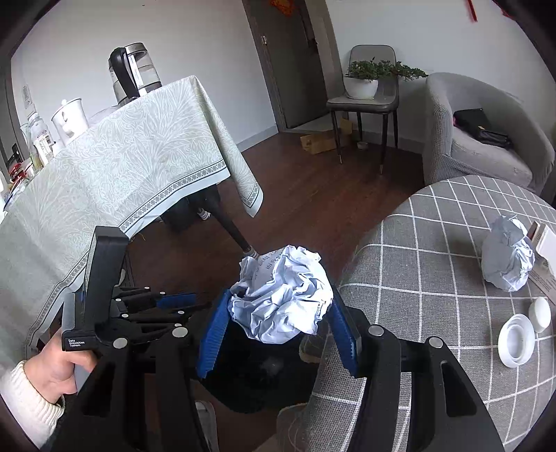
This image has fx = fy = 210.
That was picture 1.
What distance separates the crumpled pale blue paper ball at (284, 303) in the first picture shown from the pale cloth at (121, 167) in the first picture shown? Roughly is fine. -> 18 in
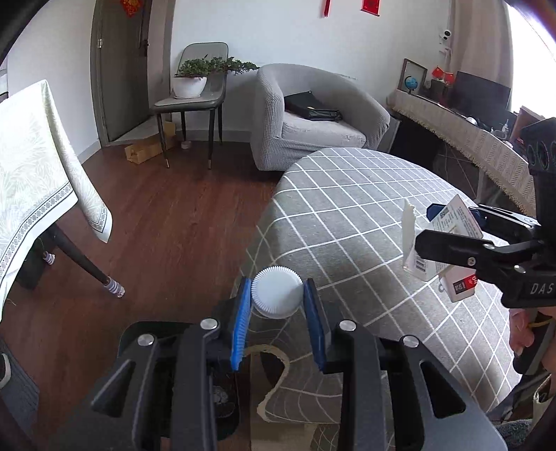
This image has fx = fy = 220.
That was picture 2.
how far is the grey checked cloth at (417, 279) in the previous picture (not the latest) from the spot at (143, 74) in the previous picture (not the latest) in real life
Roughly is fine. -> 29 in
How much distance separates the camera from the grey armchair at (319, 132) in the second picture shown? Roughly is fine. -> 39 in
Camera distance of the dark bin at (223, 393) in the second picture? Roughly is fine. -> 17 in
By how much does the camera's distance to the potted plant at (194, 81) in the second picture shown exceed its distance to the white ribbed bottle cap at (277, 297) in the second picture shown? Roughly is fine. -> 35 in
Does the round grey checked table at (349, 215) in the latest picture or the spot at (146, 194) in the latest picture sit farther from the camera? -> The spot at (146, 194) in the latest picture
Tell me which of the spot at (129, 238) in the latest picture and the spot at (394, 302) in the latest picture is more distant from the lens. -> The spot at (129, 238) in the latest picture
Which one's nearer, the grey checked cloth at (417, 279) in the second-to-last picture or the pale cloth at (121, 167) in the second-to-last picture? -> The grey checked cloth
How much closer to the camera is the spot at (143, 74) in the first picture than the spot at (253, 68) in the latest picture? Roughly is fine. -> 28 in
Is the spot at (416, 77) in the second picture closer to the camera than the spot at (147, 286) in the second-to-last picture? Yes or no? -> No
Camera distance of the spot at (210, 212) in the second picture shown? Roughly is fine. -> 39 in
